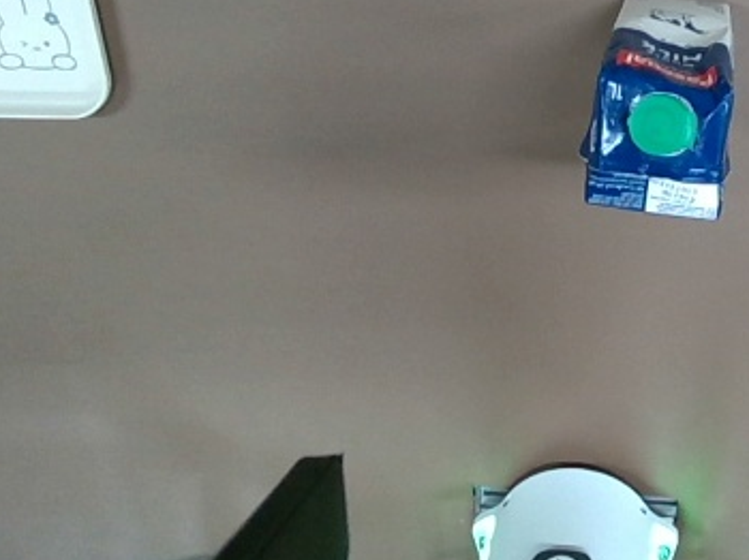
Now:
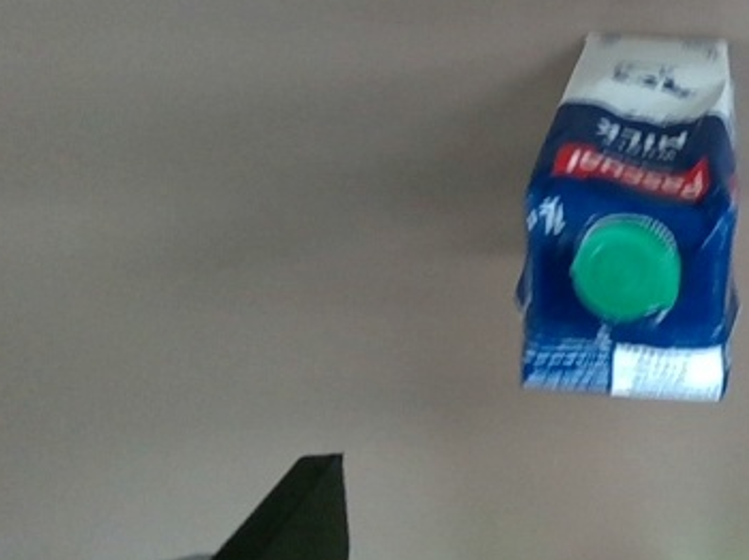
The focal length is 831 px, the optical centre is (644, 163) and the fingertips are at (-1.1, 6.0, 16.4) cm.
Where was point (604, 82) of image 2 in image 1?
[644, 18]
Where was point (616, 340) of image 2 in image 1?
[650, 175]
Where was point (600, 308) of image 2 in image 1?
[644, 147]
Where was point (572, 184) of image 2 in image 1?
[630, 71]
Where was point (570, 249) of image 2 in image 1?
[627, 110]
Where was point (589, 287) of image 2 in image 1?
[638, 134]
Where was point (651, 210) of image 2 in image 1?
[679, 91]
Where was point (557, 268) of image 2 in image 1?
[617, 121]
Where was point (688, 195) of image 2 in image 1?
[703, 85]
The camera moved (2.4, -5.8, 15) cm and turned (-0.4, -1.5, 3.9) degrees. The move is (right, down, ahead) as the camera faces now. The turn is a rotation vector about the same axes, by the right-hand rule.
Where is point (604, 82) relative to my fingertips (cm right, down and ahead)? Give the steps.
Match in image 1: (644, 18)
Lens distortion: small
Without the rotation = (644, 18) rotated by (0.4, 1.5, -3.9) degrees = (656, 12)
Disparity in y = 12 - 82 = -70 px
Pixels from centre = 12 - 163 = -151 px
Depth = (focal length × move down - pixels from centre × move ahead) / disparity = (831 × (-5.8) - (-151) × 15) / (-70) = (-4819.8 - (-2265)) / (-70) = -2554.8 / (-70) = 36.5 cm
Right of the camera = (x - centre x) × depth / focal length = (604 - 644) × 36.5 / 831 = -1.8 cm
Down from the camera = (y - centre y) × depth / focal length = (82 - 163) × 36.5 / 831 = -3.6 cm
From the fingertips = (right, down, depth) - fingertips = (-1.8, -3.6, 36.5) - (-1.1, 6.0, 16.4) = (-0.7, -9.6, 20.1) cm
Between the fingers? no
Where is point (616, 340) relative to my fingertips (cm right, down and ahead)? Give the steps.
Match in image 1: (650, 175)
Lens distortion: small
Without the rotation = (650, 175) rotated by (0.4, 1.5, -3.9) degrees = (672, 168)
Disparity in y = 168 - 340 = -172 px
Pixels from centre = 168 - 163 = 5 px
Depth = (focal length × move down - pixels from centre × move ahead) / disparity = (831 × (-5.8) - 5 × 15) / (-172) = (-4819.8 - 75) / (-172) = -4894.8 / (-172) = 28.5 cm
Right of the camera = (x - centre x) × depth / focal length = (616 - 644) × 28.5 / 831 = -1.0 cm
Down from the camera = (y - centre y) × depth / focal length = (340 - 163) × 28.5 / 831 = 6.1 cm
From the fingertips = (right, down, depth) - fingertips = (-1.0, 6.1, 28.5) - (-1.1, 6.0, 16.4) = (0.1, 0.1, 12.1) cm
Between the fingers? no
